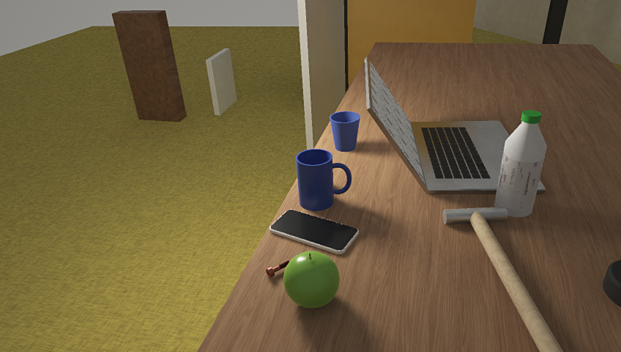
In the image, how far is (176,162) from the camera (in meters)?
2.457

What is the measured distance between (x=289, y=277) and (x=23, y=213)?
193.5 cm

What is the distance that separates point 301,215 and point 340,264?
0.151 m

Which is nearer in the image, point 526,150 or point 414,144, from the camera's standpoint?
point 526,150

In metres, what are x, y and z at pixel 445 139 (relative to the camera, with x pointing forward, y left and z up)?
(1.114, -0.332, 0.089)

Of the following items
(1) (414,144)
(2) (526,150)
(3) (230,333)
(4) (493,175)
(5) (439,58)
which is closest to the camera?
(3) (230,333)

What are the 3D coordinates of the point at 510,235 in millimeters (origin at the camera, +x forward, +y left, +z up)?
(796, -350, -105)

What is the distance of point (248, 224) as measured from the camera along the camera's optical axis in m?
1.921

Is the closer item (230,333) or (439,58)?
(230,333)

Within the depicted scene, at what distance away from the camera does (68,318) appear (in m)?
1.506

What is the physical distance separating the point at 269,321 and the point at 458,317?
270 millimetres

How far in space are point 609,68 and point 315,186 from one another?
128.4 cm

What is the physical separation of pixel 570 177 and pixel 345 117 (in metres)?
0.515

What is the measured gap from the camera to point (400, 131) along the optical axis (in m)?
0.998

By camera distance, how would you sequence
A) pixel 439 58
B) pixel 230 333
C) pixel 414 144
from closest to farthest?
1. pixel 230 333
2. pixel 414 144
3. pixel 439 58

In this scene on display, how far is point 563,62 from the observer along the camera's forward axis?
64.39 inches

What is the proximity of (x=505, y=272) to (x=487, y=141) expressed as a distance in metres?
0.489

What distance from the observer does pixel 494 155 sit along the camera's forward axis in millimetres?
1028

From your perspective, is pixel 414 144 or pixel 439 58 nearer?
pixel 414 144

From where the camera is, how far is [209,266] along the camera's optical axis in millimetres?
1696

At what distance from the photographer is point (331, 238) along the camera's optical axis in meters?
0.803

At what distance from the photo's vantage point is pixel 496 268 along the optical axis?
707mm

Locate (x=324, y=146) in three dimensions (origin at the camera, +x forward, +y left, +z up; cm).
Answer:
(114.6, -3.4, 7.5)
